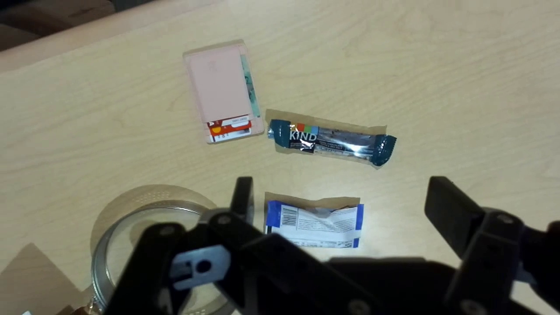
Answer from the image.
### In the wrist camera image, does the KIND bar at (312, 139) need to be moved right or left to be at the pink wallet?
Left

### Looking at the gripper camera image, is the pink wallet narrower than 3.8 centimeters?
No

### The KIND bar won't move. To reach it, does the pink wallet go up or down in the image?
Down

